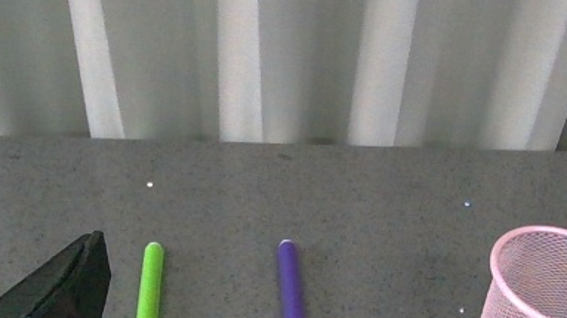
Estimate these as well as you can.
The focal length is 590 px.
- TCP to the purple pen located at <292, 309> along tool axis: 238 mm
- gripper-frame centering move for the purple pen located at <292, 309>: left: 5 mm and down: 264 mm
